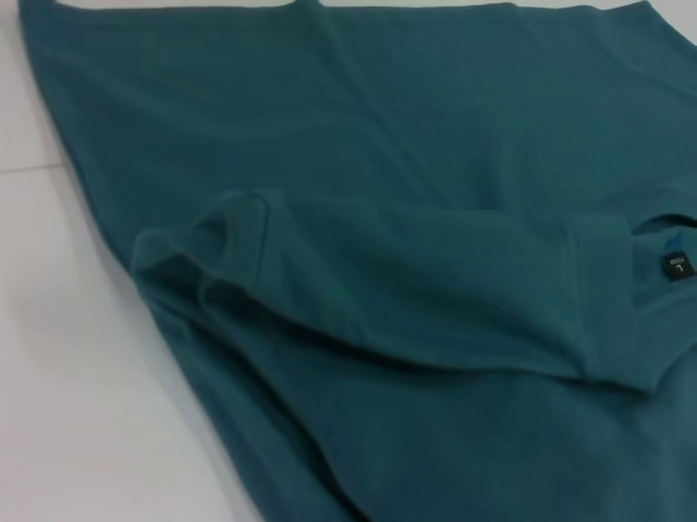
Camera distance of point (607, 197)?
a) 708 mm b) 382 mm
Answer: b
Estimate how far from the lens point (638, 51) is.
a) 546 mm b) 322 mm
Answer: a
Point (653, 173) to point (490, 159), how far?
a) 27 mm b) 109 mm c) 220 mm d) 54 mm
Answer: b
For this image, determine the depth of point (490, 159).
a) 558 mm b) 386 mm
Answer: b
What is the depth value of point (164, 398)?
a) 232 mm b) 336 mm
Answer: a
depth of point (653, 173)
a) 942 mm b) 623 mm c) 412 mm d) 1424 mm
Answer: c
